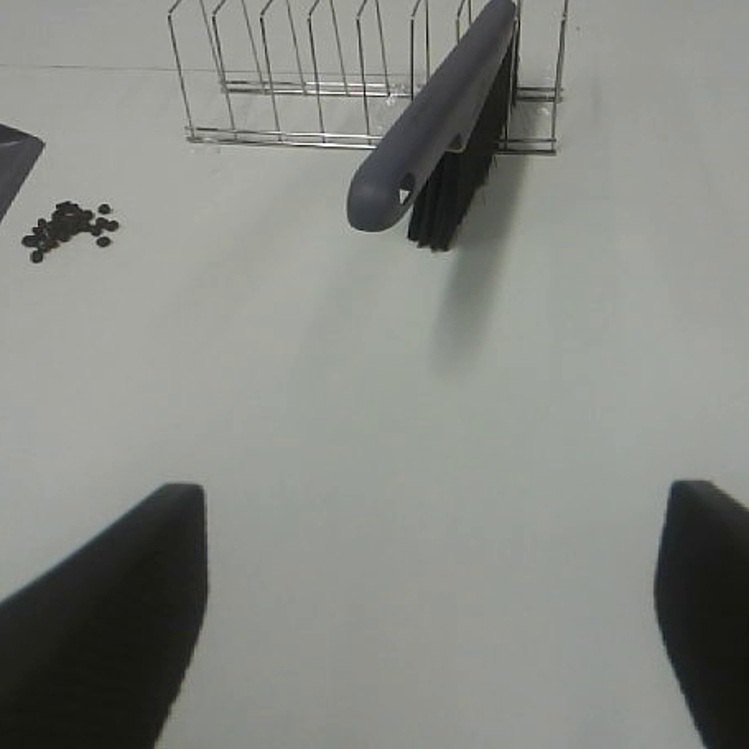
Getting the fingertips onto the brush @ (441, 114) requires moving 0.5 inches to the right, 0.7 inches up and 14.9 inches forward.
